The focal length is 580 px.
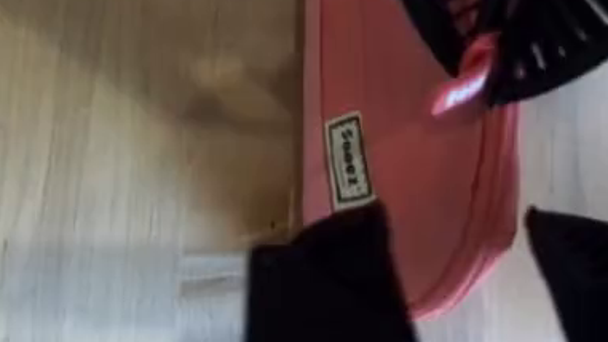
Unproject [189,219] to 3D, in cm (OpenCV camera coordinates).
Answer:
(-5.1, 2.2, 26.1)

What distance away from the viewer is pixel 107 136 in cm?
26.2

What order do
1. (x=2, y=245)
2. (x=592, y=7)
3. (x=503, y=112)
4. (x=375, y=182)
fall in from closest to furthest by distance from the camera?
(x=592, y=7), (x=503, y=112), (x=375, y=182), (x=2, y=245)

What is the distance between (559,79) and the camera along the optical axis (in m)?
0.147

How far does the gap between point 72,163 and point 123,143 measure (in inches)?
0.91

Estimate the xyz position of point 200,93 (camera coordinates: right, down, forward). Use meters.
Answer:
(-0.048, -0.036, 0.275)

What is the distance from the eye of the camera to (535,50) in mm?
150

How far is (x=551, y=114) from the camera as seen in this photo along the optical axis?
313mm

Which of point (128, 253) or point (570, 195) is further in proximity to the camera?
point (570, 195)

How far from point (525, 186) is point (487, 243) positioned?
0.140 m

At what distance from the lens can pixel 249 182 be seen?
0.271 meters

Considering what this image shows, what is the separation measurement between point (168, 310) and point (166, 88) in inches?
3.95

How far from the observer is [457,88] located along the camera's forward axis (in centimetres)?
15.8

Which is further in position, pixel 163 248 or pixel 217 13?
pixel 217 13

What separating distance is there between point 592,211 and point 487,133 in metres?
0.169

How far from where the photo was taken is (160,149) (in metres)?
0.265

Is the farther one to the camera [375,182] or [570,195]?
[570,195]

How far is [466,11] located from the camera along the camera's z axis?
0.162 meters

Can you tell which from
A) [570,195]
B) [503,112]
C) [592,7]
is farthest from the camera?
[570,195]

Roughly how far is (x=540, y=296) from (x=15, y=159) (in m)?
0.255

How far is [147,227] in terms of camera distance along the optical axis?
25.7cm

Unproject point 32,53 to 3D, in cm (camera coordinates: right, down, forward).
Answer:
(-12.0, -5.2, 26.3)
